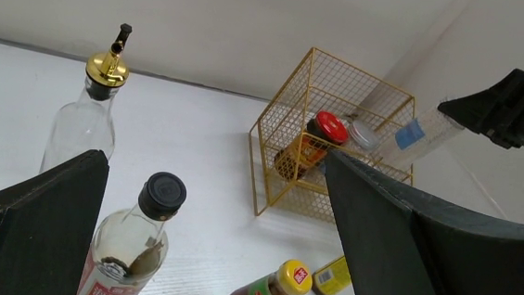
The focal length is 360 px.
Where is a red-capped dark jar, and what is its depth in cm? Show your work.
Pixel: (325, 126)
Edges: (280, 173), (339, 120)
Size in the image = sqrt((339 - 280)**2 + (173 - 120)**2) = 79 px
True size ~ 14.4 cm
Depth = focal length * true size / size in the image = 360 * 14.4 / 79 = 65.6 cm
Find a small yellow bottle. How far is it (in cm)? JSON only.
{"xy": [331, 278], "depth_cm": 55.1}
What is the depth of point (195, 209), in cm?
57.8
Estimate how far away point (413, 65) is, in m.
1.006
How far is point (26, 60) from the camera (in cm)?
62.5
